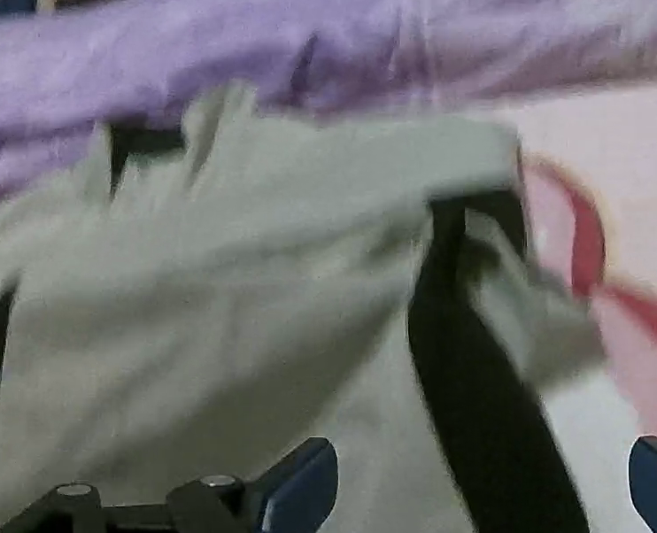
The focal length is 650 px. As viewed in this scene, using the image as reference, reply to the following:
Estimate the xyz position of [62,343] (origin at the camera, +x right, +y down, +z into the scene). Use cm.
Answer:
(-10.4, 2.8, 23.9)

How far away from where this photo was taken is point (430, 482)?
0.233 metres

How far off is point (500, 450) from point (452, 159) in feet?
0.851

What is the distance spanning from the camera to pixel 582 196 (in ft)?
1.279

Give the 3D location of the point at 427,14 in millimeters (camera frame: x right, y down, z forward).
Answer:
(87, -245, 601)

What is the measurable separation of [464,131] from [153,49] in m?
0.452

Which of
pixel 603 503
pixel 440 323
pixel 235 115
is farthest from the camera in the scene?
pixel 235 115

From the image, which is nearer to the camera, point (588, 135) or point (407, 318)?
point (407, 318)

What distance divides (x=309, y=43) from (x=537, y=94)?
22.1 centimetres

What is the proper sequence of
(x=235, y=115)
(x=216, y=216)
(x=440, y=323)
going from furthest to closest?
1. (x=235, y=115)
2. (x=216, y=216)
3. (x=440, y=323)

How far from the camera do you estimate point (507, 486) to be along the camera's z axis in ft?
0.708

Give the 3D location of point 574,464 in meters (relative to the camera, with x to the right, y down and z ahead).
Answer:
(0.092, 0.076, 0.229)

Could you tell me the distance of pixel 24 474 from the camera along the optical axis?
0.692 feet

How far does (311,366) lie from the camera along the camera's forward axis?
0.258 m

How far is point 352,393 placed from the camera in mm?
261

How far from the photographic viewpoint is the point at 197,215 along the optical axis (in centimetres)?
46.5

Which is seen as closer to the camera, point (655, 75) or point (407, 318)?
point (407, 318)

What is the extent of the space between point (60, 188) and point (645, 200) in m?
0.467

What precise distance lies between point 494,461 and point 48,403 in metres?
0.166

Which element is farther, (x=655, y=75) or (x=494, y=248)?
(x=655, y=75)

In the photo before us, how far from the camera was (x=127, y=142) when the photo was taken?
0.574 m

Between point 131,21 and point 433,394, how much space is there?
81.0 cm

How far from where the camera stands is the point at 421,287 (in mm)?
280
